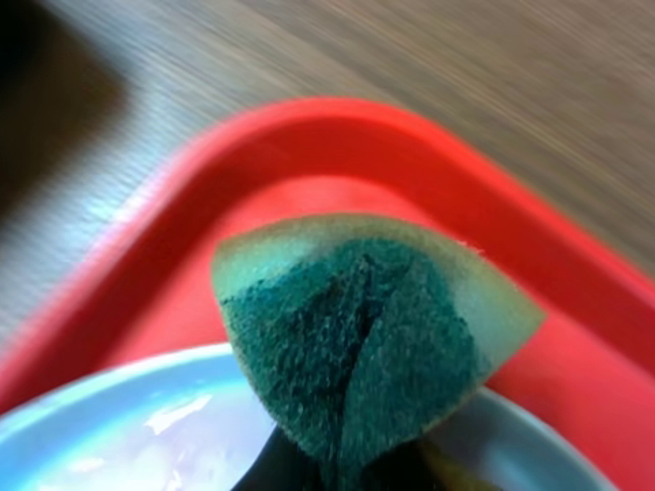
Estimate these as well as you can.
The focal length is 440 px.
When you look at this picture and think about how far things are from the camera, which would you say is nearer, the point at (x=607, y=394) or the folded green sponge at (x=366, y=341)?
The folded green sponge at (x=366, y=341)
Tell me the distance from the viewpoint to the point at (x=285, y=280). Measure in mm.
Approximately 78mm
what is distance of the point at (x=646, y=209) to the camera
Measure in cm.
Approximately 13.6cm
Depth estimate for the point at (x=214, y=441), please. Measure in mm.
Approximately 101mm
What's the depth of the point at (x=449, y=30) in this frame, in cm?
Approximately 14.1cm
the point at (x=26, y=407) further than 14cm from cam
No
